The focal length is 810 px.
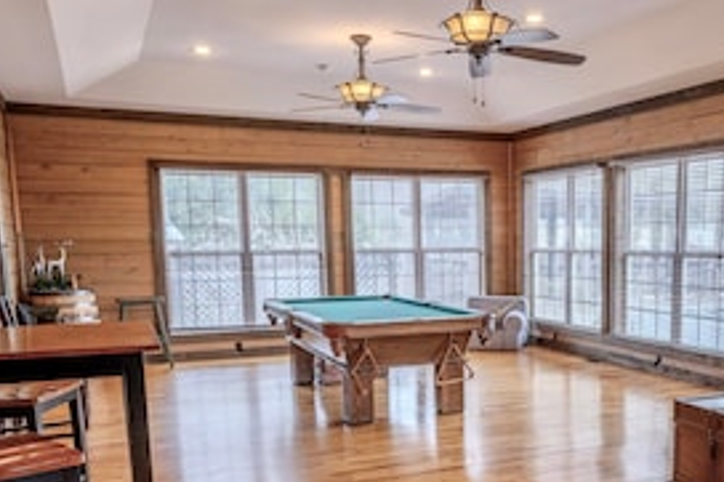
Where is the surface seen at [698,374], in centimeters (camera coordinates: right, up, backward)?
(305, -119, -686)

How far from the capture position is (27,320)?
5.72 m

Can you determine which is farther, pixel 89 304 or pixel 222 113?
pixel 222 113

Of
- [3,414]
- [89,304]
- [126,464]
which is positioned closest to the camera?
[3,414]

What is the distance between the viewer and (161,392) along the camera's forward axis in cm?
725

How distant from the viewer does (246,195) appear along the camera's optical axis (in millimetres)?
9516

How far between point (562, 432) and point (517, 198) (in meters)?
5.37

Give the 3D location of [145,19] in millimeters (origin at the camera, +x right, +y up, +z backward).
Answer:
(-1497, 1551, -6537)

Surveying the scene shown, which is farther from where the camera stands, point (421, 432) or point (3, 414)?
point (421, 432)

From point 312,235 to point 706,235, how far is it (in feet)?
14.9

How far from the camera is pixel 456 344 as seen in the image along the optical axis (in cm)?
568

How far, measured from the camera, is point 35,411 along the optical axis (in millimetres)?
3483

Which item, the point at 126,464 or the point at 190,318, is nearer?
the point at 126,464

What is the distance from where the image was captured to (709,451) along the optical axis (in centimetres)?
343

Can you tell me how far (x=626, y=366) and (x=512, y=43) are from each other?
377 centimetres

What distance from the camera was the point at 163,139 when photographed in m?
9.20

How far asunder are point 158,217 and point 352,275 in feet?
7.14

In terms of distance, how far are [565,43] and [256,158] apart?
3.68m

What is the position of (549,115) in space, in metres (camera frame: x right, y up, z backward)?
(2.07, 1.34, -8.84)

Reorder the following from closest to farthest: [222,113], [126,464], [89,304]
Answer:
[126,464]
[89,304]
[222,113]

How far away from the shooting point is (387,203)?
9.94 metres

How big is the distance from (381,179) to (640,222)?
3.22 m

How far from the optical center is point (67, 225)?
29.4ft
